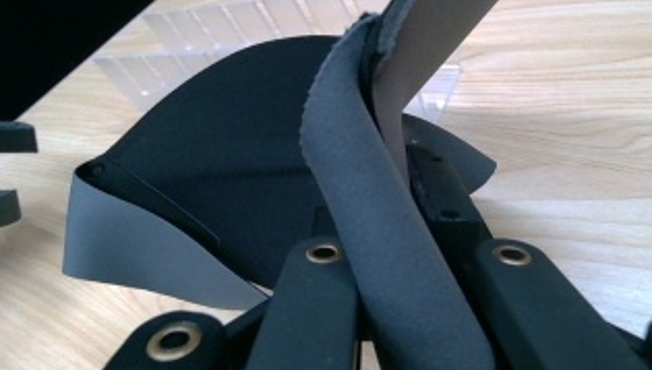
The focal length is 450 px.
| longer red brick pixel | not in this picture |
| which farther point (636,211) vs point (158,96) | point (158,96) |
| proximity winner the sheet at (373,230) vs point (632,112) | the sheet at (373,230) |
